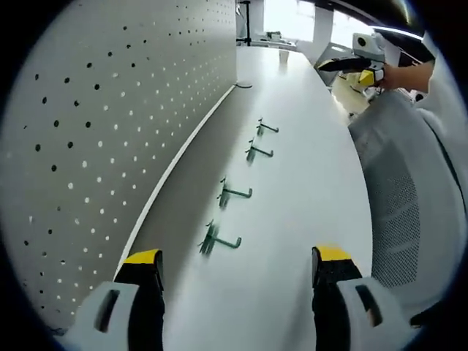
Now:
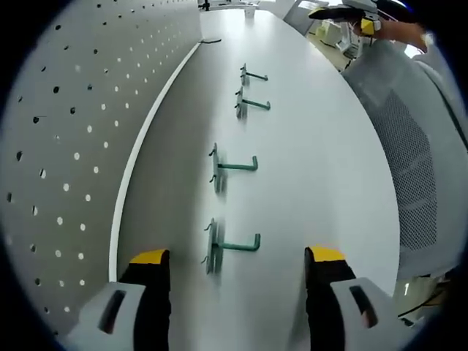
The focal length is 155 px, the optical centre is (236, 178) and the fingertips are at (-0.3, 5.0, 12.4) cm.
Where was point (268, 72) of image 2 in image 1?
[282, 124]
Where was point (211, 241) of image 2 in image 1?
[208, 233]
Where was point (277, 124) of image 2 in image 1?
[274, 169]
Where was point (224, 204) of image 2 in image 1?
[223, 214]
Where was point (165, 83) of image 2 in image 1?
[196, 126]
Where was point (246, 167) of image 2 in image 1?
[243, 194]
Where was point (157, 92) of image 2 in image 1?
[187, 134]
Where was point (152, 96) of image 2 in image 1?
[182, 137]
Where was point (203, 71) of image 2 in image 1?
[230, 117]
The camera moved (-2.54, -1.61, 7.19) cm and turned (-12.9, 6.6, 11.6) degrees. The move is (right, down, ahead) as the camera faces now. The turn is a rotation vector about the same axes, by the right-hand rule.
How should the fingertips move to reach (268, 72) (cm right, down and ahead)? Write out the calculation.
Match in image 1: (282, 124)
Lens distortion: too large to triangulate
Estimated depth ≈ 21.8 cm
Right of the camera ≈ 5.7 cm
Down from the camera ≈ -18.5 cm
From the fingertips = (right, down, depth) − fingertips = (5.7, -18.5, 21.8) − (-0.3, 5.0, 12.4) = (6.0, -23.5, 9.4) cm
Is that point where the fingertips would close? no
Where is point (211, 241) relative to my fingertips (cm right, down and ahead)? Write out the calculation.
Match in image 1: (208, 233)
Lens distortion: small
Corrected for the turn = (208, 233) rotated by (12.9, -6.6, -11.6) degrees = (199, 203)
Shift in y = 203 − 241 = -38 px
Pixels from centre = 203 − 178 = 25 px
Depth = (focal length × move down − pixels from centre × move ahead) / shift = (155 × (-1.61) − 25 × 7.19) / (-38) = (-249.55 − 179.75) / (-38) = -429.3 / (-38) = 11.3 cm
Right of the camera ≈ -1.9 cm
Down from the camera ≈ 4.9 cm
From the fingertips = (right, down, depth) − fingertips = (-1.9, 4.9, 11.3) − (-0.3, 5.0, 12.4) = (-1.6, -0.1, -1.1) cm
Is that point where the fingertips would close? yes
